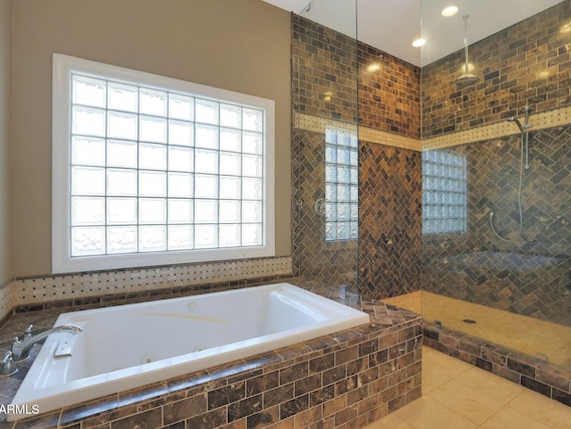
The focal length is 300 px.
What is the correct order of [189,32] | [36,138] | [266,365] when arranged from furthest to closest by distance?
[189,32] > [36,138] > [266,365]

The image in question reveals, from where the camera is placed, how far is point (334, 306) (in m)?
1.87

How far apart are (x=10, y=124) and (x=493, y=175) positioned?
3963mm

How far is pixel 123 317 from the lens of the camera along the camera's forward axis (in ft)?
6.00

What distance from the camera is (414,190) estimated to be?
386 cm

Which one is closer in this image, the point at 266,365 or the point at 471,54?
the point at 266,365

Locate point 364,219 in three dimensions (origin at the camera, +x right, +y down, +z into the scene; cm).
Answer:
(91, 6, 339)

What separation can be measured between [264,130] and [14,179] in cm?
175

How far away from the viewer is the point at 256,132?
104 inches

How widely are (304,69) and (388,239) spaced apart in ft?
7.06

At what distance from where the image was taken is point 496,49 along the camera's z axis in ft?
9.54

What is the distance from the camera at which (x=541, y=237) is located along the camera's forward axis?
2.55 metres

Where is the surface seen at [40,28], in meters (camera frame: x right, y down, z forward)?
(-1.51, -1.14, 1.83)

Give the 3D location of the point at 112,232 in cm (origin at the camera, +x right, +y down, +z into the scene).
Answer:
(-122, 13, 209)

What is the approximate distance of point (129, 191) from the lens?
214cm

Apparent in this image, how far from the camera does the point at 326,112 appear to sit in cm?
270

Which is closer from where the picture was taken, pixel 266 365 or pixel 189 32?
pixel 266 365

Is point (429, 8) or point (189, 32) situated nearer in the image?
point (189, 32)

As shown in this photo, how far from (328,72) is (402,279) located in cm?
260

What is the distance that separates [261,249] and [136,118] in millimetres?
1404

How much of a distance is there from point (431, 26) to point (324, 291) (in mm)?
2806

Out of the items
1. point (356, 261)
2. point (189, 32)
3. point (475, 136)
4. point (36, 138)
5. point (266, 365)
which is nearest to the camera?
point (266, 365)

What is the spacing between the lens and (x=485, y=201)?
309cm
